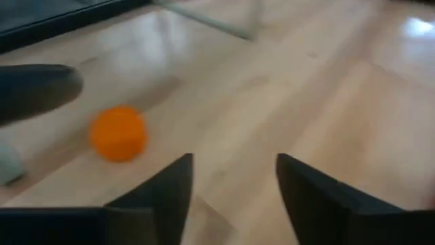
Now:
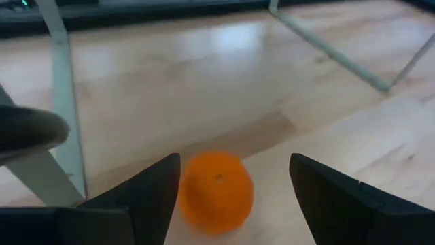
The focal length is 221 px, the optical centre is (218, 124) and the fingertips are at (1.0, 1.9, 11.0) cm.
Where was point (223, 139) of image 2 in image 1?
[125, 106]
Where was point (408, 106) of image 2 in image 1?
[267, 46]
